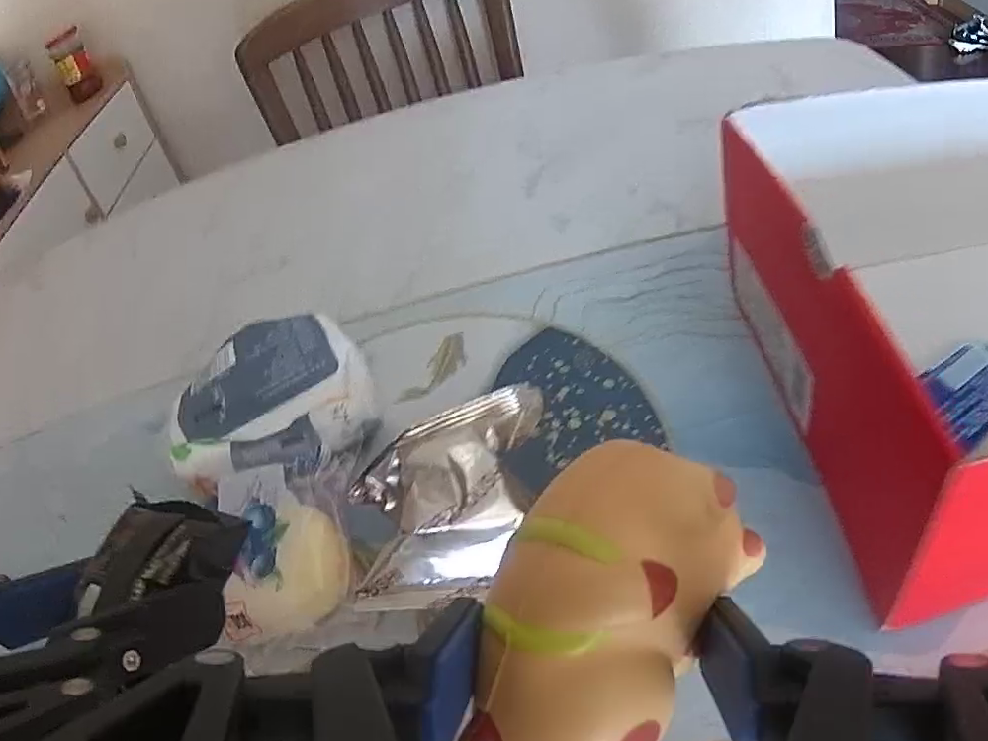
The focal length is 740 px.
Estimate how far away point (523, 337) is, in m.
0.395
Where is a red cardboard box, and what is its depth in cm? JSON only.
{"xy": [821, 359], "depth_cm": 27.1}
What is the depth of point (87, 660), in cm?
12.4
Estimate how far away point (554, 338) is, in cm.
39.0
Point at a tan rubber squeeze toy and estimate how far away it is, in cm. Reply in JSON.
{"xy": [603, 616], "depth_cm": 11.7}
